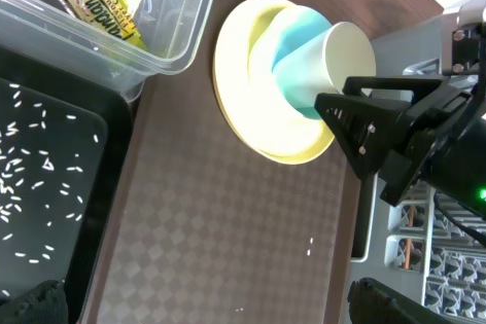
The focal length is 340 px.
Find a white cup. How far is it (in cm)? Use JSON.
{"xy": [335, 58], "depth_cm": 30.0}
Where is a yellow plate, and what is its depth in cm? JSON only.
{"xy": [250, 18], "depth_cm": 35.8}
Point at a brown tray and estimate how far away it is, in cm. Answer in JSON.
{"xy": [216, 289], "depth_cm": 33.2}
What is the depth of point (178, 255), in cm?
31.3
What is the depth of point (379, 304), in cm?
7.9
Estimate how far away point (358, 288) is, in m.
0.090
